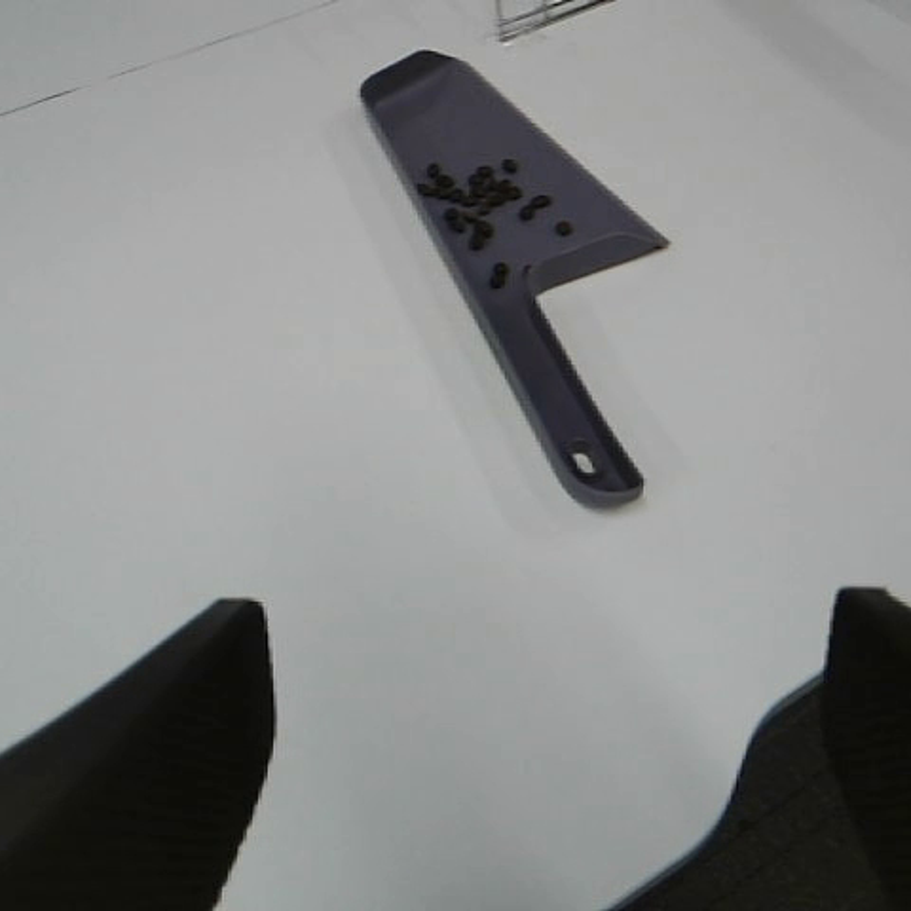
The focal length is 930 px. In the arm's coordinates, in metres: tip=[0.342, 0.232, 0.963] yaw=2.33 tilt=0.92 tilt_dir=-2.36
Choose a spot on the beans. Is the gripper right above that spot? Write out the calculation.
Beans: pixel (484, 198)
Where the gripper would land: (544, 873)
Offset right in the image ~ -0.033 m
Offset up in the image ~ 0.322 m
Image right, in the arm's axes = (cos(yaw), sin(yaw)) = (cos(2.33), sin(2.33)) = (-0.688, 0.725)
Image up, in the arm's axes = (-sin(yaw), cos(yaw)) = (-0.725, -0.688)
Move = offset right * image right + offset up * image up = -0.033 * (-0.688, 0.725) + 0.322 * (-0.725, -0.688) = (-0.211, -0.245) m
Goal = tip + move = (0.342, 0.232) + (-0.211, -0.245) = (0.131, -0.013) m
Length of the move = sqrt((-0.211)**2 + (-0.245)**2) = 0.323 m
Lined up (within 0.02 m)? 0.323 >= 0.02, so no
